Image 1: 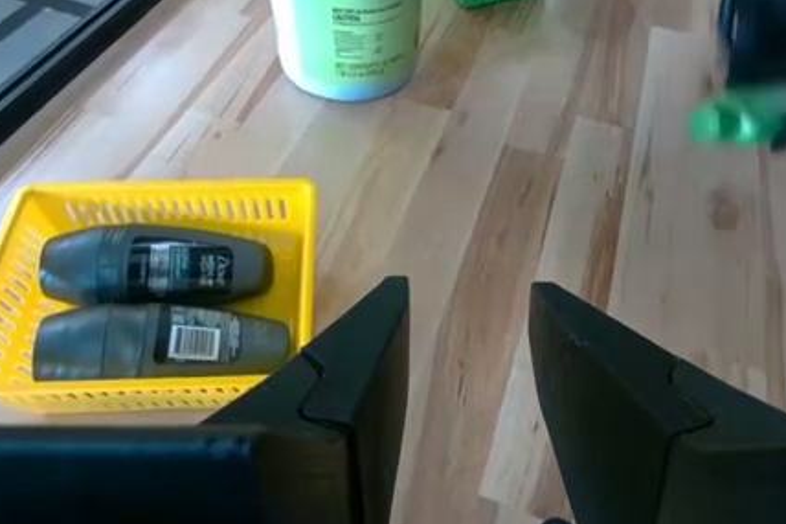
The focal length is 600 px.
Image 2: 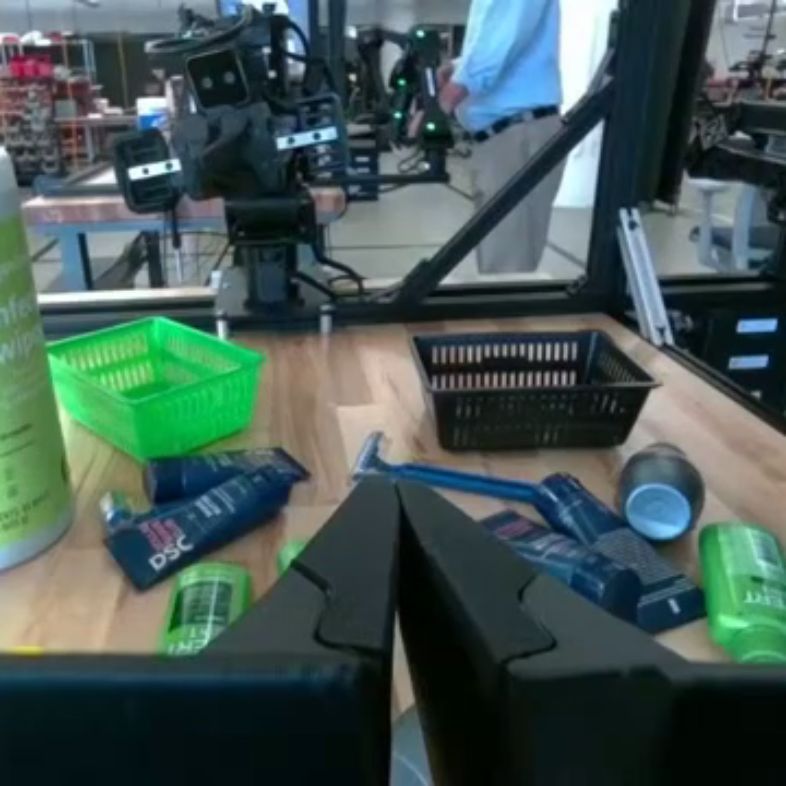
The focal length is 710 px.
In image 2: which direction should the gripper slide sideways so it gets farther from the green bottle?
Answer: Left.
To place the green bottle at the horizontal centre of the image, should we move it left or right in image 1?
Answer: Left.
